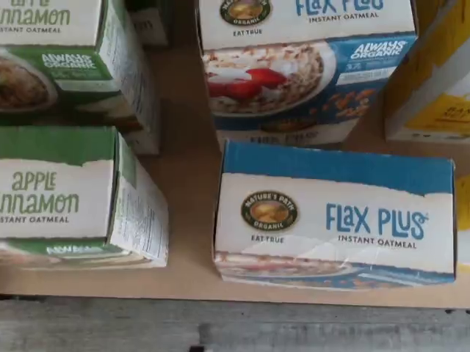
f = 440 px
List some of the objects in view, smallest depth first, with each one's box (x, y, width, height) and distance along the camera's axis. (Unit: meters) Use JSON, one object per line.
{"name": "blue oatmeal box", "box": [214, 142, 241, 148], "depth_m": 0.227}
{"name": "green oatmeal box", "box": [0, 126, 169, 144], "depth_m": 0.231}
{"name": "green oatmeal box", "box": [0, 0, 159, 154], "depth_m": 0.261}
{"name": "blue oatmeal box", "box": [198, 0, 218, 146], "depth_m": 0.278}
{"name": "yellow box", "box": [384, 0, 86, 143], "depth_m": 0.355}
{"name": "green oatmeal box", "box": [126, 0, 46, 47], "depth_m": 0.419}

